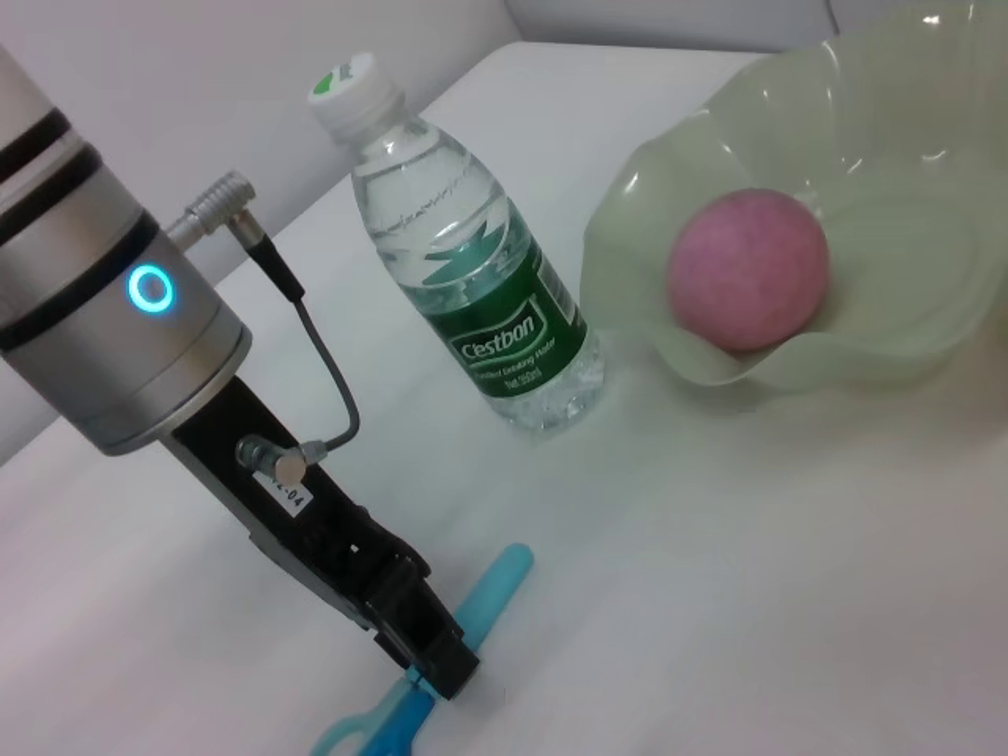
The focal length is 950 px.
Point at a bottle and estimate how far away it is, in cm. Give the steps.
Position in the image: (474, 301)
Edge pixels: (332, 69), (576, 417)
Span in the image = √((576 − 332)² + (417 − 69)²) = 425 px
Physical span ≈ 17.9 cm
Distance from the camera = focal length × physical span / span in the image = 950 × 17.9 / 425 = 40.0 cm
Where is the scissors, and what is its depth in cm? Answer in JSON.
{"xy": [492, 596], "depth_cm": 37.6}
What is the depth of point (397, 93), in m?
0.360
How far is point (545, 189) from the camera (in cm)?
61.0
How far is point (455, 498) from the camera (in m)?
0.438
